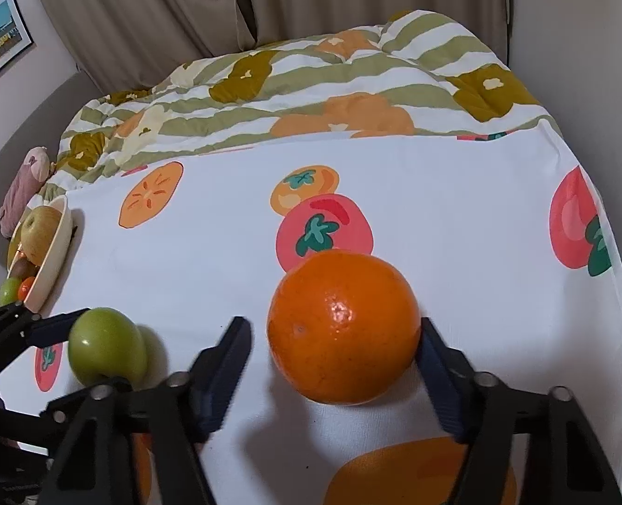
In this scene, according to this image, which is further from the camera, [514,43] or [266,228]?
[514,43]

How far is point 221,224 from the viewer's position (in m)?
0.196

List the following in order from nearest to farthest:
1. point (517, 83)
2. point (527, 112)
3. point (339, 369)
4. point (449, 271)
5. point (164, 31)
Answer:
point (339, 369)
point (449, 271)
point (527, 112)
point (517, 83)
point (164, 31)

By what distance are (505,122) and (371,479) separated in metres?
0.552

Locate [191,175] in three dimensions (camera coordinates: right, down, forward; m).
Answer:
(-0.113, -0.072, 0.244)

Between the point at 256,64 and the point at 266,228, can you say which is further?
the point at 256,64

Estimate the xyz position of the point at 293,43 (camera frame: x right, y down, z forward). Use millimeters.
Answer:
(-81, -809, 885)

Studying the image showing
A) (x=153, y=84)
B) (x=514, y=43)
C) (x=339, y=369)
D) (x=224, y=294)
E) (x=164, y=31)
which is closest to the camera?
(x=339, y=369)

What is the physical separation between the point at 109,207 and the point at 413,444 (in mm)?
353

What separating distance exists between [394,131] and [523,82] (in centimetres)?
80.9

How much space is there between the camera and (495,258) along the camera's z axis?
130 millimetres

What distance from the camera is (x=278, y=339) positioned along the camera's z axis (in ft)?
0.320

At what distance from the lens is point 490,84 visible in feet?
1.471

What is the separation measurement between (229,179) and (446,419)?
0.219 m

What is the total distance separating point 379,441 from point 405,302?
68mm

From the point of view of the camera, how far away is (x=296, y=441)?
4.41 inches

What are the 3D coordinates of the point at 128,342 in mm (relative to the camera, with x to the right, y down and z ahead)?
(-103, 50, 129)

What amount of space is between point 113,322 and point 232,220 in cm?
10.7

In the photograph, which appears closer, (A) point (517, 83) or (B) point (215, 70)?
(A) point (517, 83)

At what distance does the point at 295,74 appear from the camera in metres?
0.612

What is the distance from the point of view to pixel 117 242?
22.6 cm

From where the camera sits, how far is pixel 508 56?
29.05 inches

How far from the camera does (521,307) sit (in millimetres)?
112
